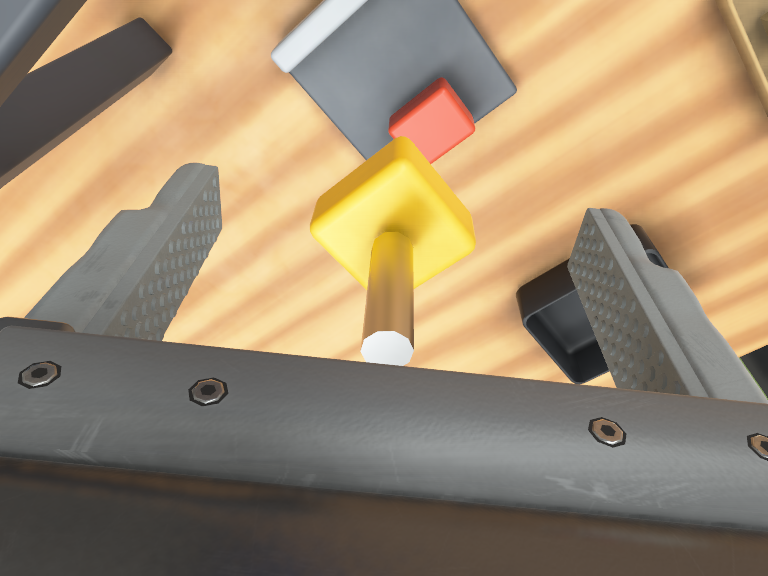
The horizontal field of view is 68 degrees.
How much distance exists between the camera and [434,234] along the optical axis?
0.221m

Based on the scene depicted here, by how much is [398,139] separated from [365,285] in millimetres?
60

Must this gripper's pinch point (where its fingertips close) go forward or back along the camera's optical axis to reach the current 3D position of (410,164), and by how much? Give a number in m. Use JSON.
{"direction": "forward", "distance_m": 0.045}

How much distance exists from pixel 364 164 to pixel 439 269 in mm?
52

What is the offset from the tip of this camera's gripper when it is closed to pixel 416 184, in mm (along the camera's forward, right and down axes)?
(47, 7, -18)

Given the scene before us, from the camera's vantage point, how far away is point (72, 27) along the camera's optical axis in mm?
405

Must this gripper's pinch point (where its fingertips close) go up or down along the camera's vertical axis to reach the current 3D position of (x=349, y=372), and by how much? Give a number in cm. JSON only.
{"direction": "down", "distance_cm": 3.1}

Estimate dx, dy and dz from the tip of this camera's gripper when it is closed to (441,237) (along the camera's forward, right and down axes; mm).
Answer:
(59, 18, 0)

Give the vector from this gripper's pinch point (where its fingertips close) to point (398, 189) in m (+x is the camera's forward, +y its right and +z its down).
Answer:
(0.048, 0.001, -0.016)

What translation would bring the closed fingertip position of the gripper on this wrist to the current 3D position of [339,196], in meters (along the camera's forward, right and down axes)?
(0.060, -0.022, -0.016)

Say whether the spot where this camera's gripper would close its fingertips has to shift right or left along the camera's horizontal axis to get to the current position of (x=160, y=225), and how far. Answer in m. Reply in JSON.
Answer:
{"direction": "left", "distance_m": 0.054}

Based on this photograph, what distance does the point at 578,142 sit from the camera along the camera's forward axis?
43.9 cm

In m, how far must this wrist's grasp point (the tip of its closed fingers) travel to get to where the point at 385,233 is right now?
0.052

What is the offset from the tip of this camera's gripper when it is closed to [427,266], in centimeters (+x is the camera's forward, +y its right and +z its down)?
(6.7, 1.3, 1.1)

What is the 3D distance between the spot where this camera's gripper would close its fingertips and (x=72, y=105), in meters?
0.222

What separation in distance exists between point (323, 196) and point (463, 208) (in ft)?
0.191

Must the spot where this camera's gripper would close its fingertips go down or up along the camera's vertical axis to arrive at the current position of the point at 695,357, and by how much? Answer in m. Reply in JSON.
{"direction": "down", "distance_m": 0.033}

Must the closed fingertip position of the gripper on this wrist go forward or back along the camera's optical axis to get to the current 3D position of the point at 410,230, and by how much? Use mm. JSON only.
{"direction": "forward", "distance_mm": 58}

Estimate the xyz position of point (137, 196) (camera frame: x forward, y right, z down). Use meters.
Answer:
(0.480, -0.206, -0.077)

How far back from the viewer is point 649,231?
1.577 ft
